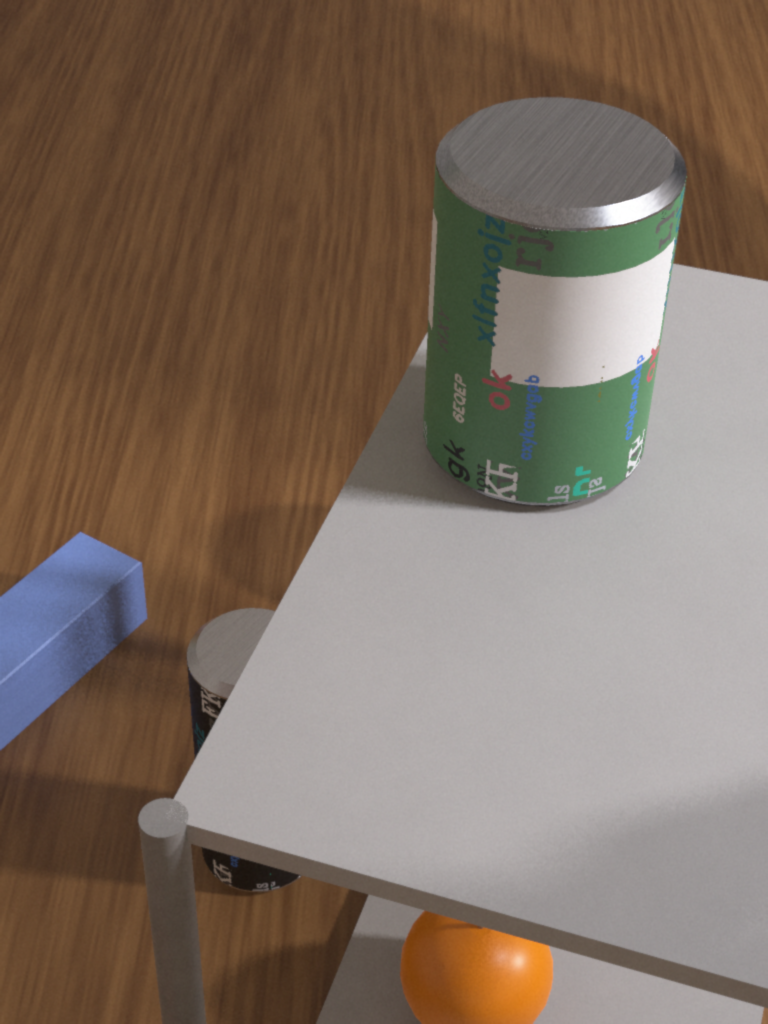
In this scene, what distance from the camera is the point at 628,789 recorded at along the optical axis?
1.494 ft

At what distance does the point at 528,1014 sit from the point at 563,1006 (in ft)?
0.150

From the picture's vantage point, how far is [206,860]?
0.764 metres

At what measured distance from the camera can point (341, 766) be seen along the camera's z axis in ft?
1.507

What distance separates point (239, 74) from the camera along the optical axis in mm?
1366

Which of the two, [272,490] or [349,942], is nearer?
[349,942]

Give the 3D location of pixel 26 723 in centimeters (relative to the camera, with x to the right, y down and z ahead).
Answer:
(-17.6, 10.4, 83.1)

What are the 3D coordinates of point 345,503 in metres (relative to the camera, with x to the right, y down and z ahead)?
(-0.012, -0.003, 0.542)

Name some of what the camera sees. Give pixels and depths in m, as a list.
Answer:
- can [548, 296]: 0.486 m

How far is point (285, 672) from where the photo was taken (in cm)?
48.5

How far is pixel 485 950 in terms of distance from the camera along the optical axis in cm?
66.5

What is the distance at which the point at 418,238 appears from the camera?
1184mm

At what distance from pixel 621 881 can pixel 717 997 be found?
316 mm

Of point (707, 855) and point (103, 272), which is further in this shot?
point (103, 272)

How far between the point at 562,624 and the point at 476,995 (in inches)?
8.75

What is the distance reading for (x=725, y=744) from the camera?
46.8cm

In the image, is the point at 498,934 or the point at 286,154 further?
the point at 286,154

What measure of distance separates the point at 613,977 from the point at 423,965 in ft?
0.327
